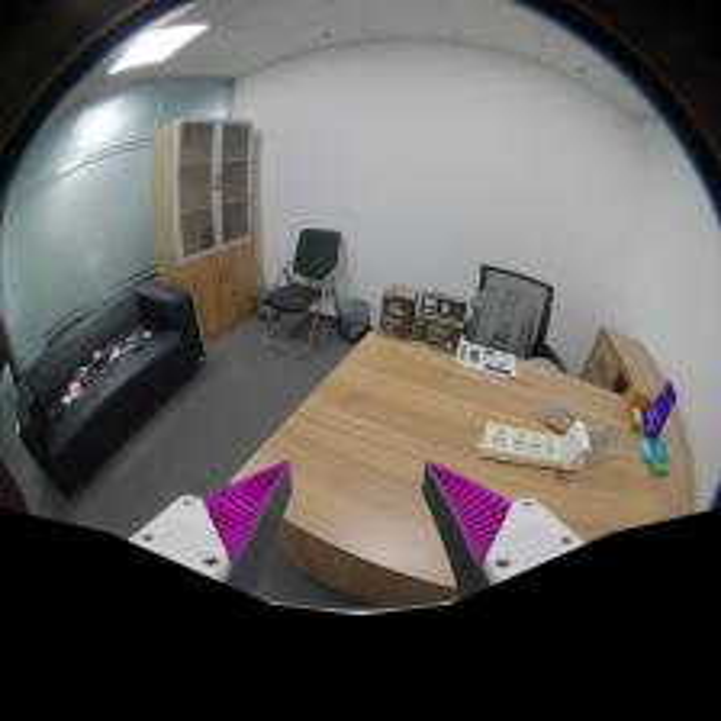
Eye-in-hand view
(1) Give a pixel on an office chair, and its distance along the optical axis in feet.
Solution: (304, 284), 7.0 ft
(2) Give a pixel on a wooden cabinet, and its distance along the optical axis in feet.
Solution: (210, 220), 5.4 ft
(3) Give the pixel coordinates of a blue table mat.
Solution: I don't see the blue table mat anywhere in the frame.
(4) Along the viewing direction, how far away is the charger? In feet, please.
Solution: 1.4 ft
